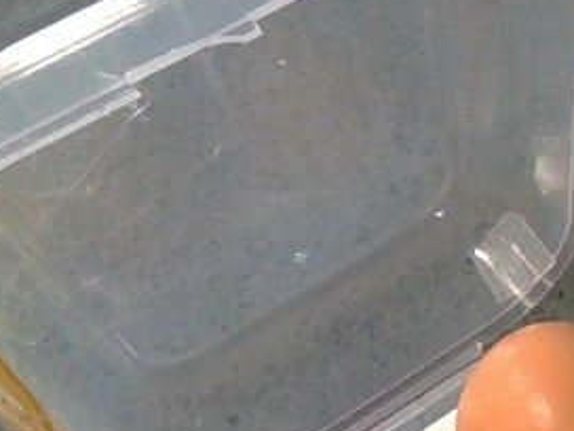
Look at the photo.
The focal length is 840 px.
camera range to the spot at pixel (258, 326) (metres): 0.263
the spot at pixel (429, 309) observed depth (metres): 0.242
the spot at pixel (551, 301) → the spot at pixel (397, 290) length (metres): 0.047
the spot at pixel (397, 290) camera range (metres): 0.252
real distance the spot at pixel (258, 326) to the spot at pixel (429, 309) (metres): 0.055
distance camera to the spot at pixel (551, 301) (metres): 0.229
